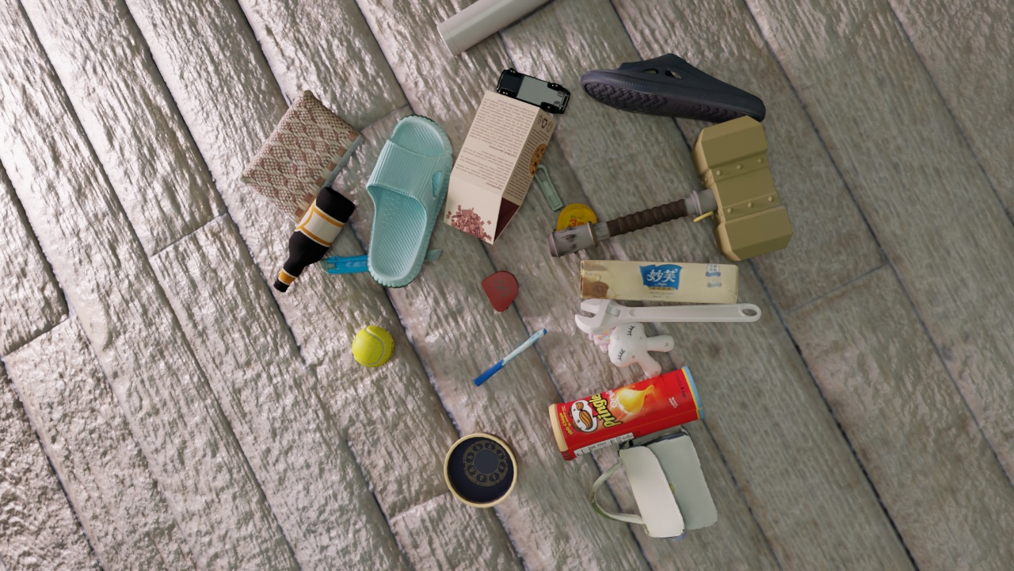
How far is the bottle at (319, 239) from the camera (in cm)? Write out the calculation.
Edge pixels: (341, 194), (277, 290)
Actual span ~ 18.5 cm
Apparent span = sqrt((341 - 277)**2 + (290 - 194)**2) = 115 px
Focal length ~ 730 px
Distance from the camera = focal length * actual span / apparent span = 730 * 18.5 / 115 = 117.4 cm
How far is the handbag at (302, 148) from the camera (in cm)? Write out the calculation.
Edge pixels: (335, 113), (269, 200)
Actual span ~ 17.5 cm
Apparent span = sqrt((335 - 269)**2 + (200 - 113)**2) = 109 px
Distance from the camera = focal length * actual span / apparent span = 730 * 17.5 / 109 = 117.2 cm
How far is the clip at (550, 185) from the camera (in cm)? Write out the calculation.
Edge pixels: (537, 166), (559, 211)
Actual span ~ 7.6 cm
Apparent span = sqrt((559 - 537)**2 + (211 - 166)**2) = 50 px
Distance from the camera = focal length * actual span / apparent span = 730 * 7.6 / 50 = 111.0 cm
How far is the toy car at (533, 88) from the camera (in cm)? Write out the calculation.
Edge pixels: (499, 78), (568, 103)
Actual span ~ 11.3 cm
Apparent span = sqrt((568 - 499)**2 + (103 - 78)**2) = 73 px
Distance from the camera = focal length * actual span / apparent span = 730 * 11.3 / 73 = 113.0 cm
